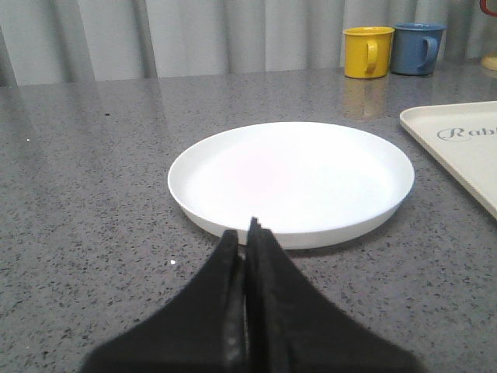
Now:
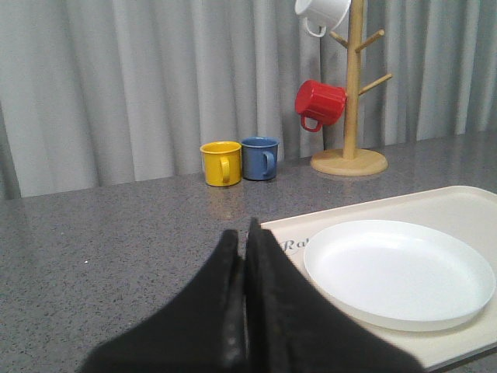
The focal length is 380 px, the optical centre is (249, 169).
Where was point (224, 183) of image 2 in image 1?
[366, 73]
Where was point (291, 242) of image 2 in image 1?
[460, 129]
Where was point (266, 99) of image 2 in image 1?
out of view
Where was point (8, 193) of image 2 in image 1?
[146, 73]
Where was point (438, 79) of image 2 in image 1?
out of view
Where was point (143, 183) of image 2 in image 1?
[273, 73]
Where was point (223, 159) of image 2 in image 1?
[370, 43]
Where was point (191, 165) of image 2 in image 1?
[327, 58]
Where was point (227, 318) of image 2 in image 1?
on the gripper
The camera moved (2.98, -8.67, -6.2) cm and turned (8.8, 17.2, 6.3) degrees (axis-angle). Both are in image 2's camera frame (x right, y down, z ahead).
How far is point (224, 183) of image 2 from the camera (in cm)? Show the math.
Same point in image 1: (366, 73)
Lens distortion: small
Corrected for the turn = (366, 73) rotated by (-8.8, -17.2, -6.3) degrees = (240, 131)
Shift in y = 131 − 183 = -52 px
Pixels from centre = 131 − 169 = -38 px
Depth = (focal length × move down − pixels from centre × move ahead) / shift = (380 × (-8.67) − (-38) × (-6.2)) / (-52) = (-3294.6 − 235.6) / (-52) = -3530.2 / (-52) = 67.9 cm
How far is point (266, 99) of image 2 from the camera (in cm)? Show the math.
Same point in image 1: out of view, so can't triangulate
Depth ≈ 77.7 cm
